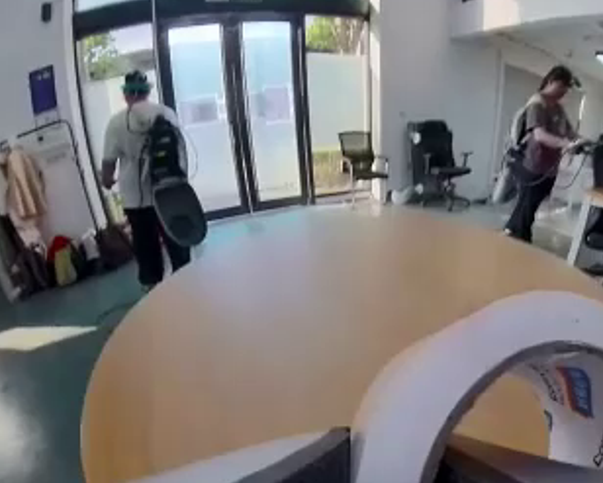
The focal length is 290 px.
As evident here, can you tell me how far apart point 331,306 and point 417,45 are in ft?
14.470

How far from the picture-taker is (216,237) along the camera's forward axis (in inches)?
133.80

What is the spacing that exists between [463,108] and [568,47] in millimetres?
1997

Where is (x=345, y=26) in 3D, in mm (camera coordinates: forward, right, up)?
(3547, 436, 2842)

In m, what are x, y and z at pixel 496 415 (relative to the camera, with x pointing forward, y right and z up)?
(0.252, 0.218, -0.199)

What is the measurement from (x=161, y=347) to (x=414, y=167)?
4.193 meters

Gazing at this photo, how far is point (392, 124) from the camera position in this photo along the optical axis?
388.2 cm

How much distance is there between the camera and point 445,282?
523mm

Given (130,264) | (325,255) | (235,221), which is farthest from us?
(235,221)

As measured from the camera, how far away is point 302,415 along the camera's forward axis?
31.1 centimetres

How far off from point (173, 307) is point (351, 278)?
1.159ft

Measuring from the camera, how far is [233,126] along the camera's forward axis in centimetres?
364.9

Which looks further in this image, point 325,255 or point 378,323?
point 325,255

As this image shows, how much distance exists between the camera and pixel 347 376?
0.355m

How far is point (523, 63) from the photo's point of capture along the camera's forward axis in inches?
157.19

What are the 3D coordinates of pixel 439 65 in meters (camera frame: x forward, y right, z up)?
(3.725, 1.817, 2.612)

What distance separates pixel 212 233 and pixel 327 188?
1.691 m

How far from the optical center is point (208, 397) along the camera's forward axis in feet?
1.171

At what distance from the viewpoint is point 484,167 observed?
177.19 inches

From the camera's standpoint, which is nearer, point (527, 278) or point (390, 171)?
point (527, 278)

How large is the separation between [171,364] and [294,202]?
3803mm

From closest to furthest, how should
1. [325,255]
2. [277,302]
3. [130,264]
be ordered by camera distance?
[277,302], [325,255], [130,264]

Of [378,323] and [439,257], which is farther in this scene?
[439,257]
